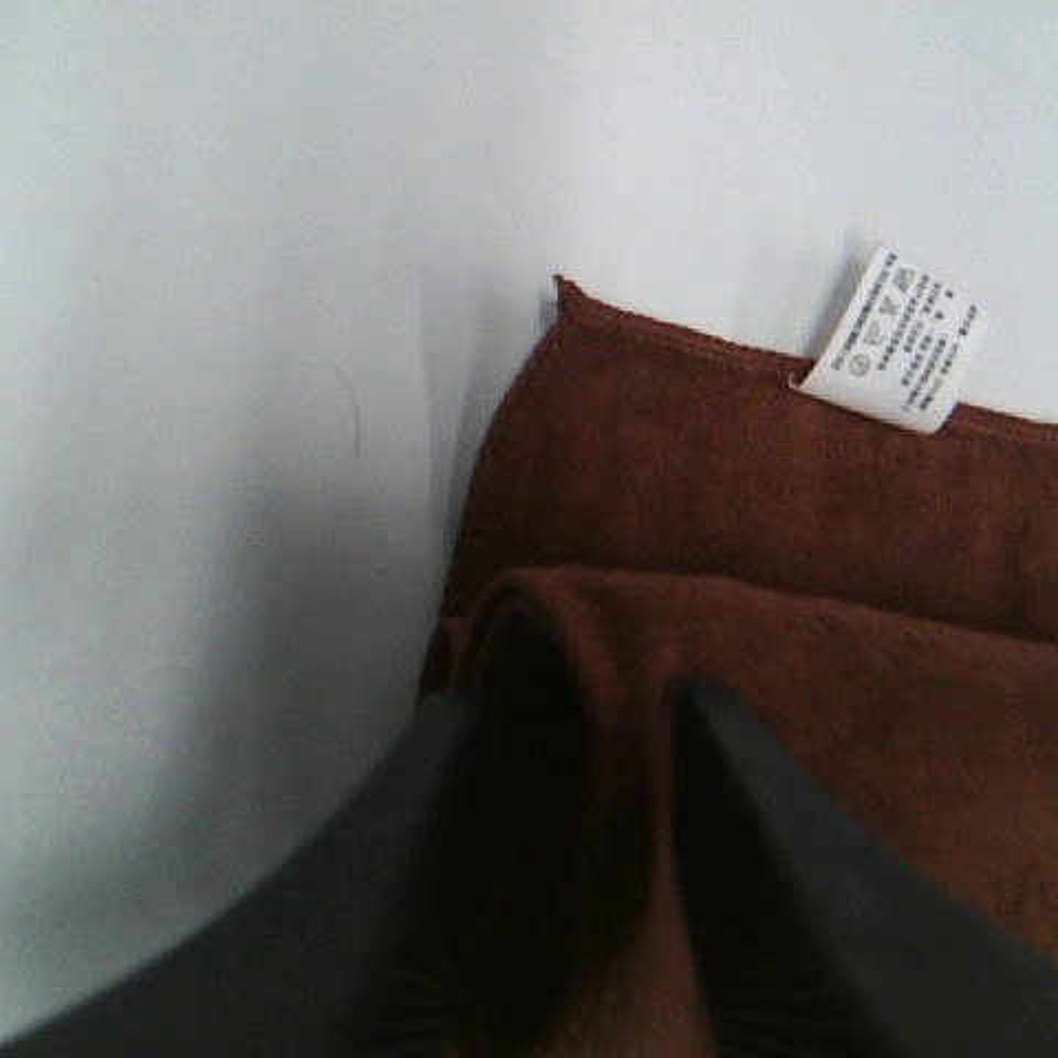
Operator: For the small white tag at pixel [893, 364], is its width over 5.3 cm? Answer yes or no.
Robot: no
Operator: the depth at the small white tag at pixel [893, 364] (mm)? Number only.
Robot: 194
